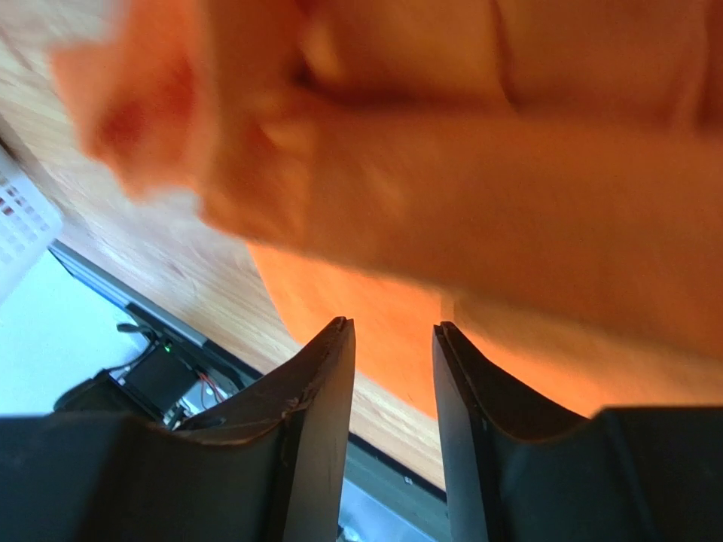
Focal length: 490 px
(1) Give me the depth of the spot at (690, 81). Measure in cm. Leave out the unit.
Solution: 8.5
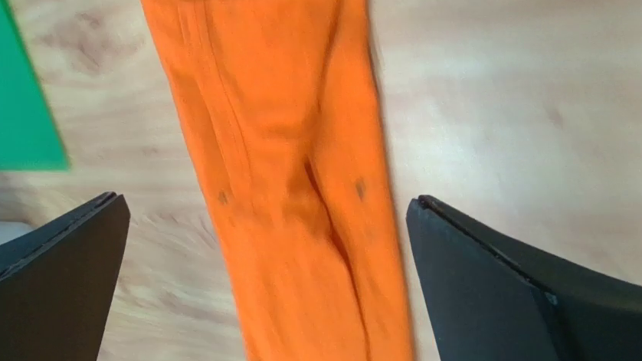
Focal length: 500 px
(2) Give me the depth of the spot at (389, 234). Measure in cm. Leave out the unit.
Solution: 33.8
